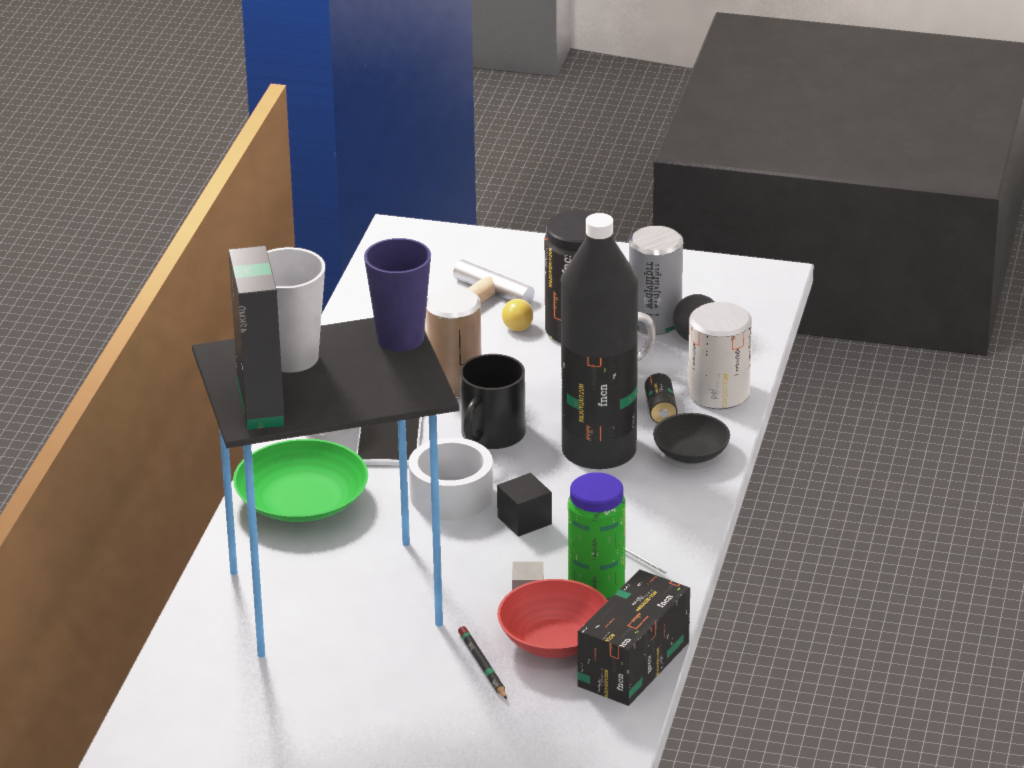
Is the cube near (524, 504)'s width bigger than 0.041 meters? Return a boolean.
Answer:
true
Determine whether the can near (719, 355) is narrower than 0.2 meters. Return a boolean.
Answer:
true
